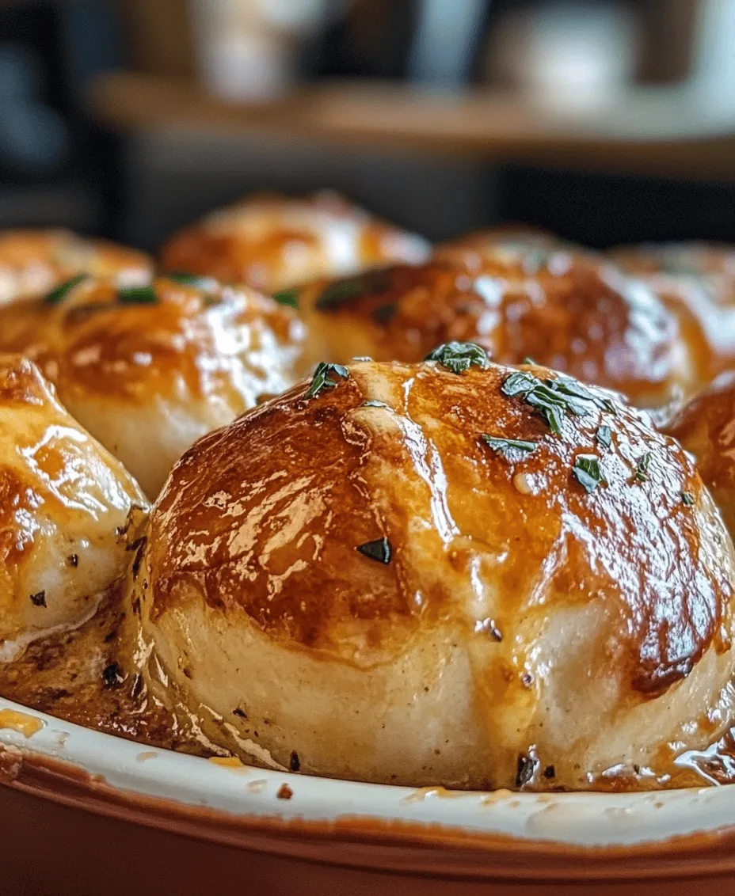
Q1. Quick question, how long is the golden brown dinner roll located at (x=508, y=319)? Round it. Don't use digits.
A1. Three inches

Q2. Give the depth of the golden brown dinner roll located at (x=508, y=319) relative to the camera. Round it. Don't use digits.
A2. Eleven inches

